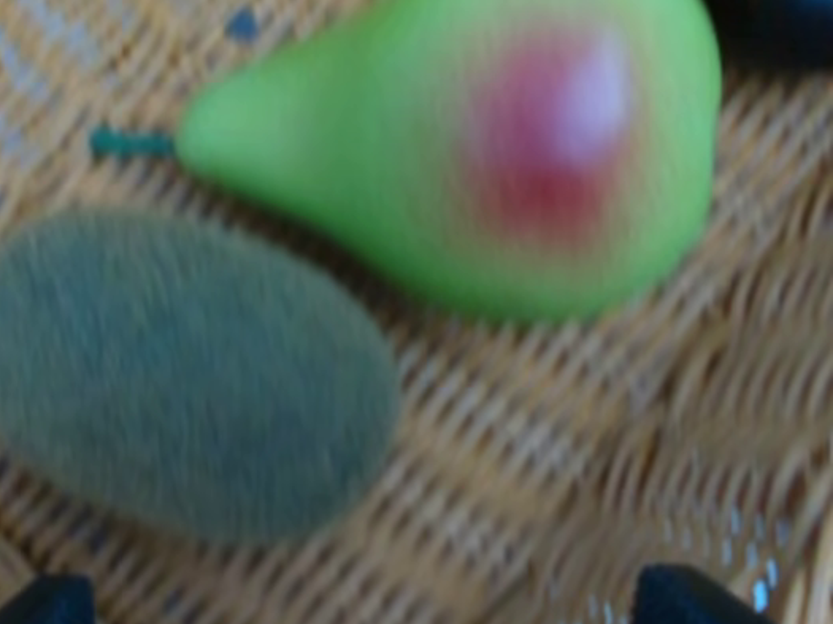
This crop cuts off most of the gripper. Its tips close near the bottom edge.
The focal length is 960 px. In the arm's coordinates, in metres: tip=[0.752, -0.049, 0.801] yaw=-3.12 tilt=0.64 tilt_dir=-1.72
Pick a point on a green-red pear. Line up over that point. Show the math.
Green-red pear: at (468, 156)
Spot straight below the gripper: (309, 598)
Error right in the image ≈ 0.020 m
Error up in the image ≈ 0.068 m
Image right, in the arm's axes = (cos(yaw), sin(yaw)) = (cos(-3.12), sin(-3.12)) = (-1.000, -0.022)
Image up, in the arm's axes = (-sin(yaw), cos(yaw)) = (0.022, -1.000)
Move = error right × image right + error up × image up = 0.020 × (-1.000, -0.022) + 0.068 × (0.022, -1.000) = (-0.019, -0.068) m
New position = tip + move = (0.752, -0.049) + (-0.019, -0.068) = (0.733, -0.117) m
Distance to move = √((-0.019)² + (-0.068)²) = 0.071 m
Already lined up (within 0.02 m)? 0.071 ≥ 0.02, so no
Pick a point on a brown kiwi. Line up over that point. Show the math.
Brown kiwi: at (175, 394)
Spot straight below the gripper: (309, 598)
Error right in the image ≈ -0.024 m
Error up in the image ≈ 0.032 m
Image right, in the arm's axes = (cos(yaw), sin(yaw)) = (cos(-3.12), sin(-3.12)) = (-1.000, -0.022)
Image up, in the arm's axes = (-sin(yaw), cos(yaw)) = (0.022, -1.000)
Move = error right × image right + error up × image up = -0.024 × (-1.000, -0.022) + 0.032 × (0.022, -1.000) = (0.025, -0.031) m
New position = tip + move = (0.752, -0.049) + (0.025, -0.031) = (0.777, -0.080) m
Distance to move = √(0.025² + (-0.031)²) = 0.040 m
Already lined up (within 0.02 m)? 0.040 ≥ 0.02, so no
